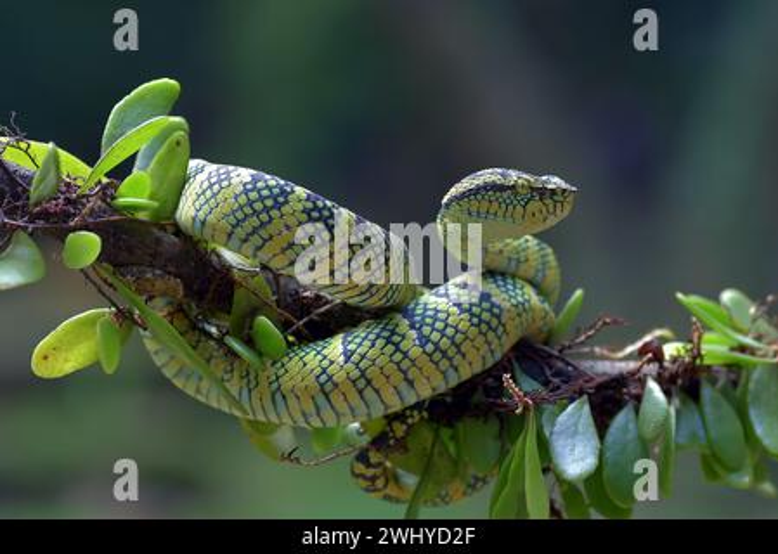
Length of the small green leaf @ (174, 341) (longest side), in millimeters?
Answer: 60 mm
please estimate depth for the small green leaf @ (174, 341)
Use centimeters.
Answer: 41.2 cm
